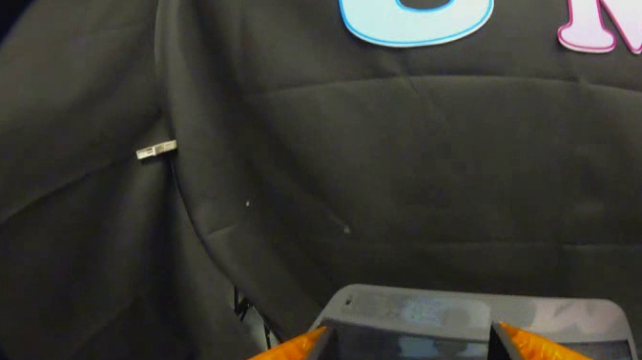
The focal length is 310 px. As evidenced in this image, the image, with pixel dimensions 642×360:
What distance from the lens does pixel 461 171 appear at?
0.549 m

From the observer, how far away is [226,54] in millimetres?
665

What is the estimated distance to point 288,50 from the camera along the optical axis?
23.65 inches

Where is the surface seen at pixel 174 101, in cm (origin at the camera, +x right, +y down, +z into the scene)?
(-39.4, -23.3, 72.5)

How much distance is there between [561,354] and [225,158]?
0.788 metres

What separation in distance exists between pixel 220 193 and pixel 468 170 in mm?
608

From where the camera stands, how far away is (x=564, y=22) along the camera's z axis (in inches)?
14.05

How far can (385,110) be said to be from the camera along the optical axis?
56.8 cm

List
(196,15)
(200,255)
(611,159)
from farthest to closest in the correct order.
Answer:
(200,255) > (196,15) > (611,159)

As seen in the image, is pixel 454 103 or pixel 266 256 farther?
pixel 266 256

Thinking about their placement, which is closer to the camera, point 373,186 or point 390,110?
point 390,110

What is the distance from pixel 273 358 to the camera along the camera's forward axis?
111 millimetres

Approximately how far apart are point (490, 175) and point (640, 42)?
45.1 cm

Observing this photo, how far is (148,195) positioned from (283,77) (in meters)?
0.468

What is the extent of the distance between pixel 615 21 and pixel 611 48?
6.8 centimetres

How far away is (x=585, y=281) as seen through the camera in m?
0.494

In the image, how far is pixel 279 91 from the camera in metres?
0.644

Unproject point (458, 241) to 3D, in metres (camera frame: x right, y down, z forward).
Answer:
(0.287, 0.149, 0.604)

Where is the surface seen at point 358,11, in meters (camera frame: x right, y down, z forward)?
(0.042, -0.367, 0.514)

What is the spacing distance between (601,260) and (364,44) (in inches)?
28.92

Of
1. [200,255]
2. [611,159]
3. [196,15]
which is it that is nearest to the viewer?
[611,159]

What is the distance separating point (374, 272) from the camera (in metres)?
0.731
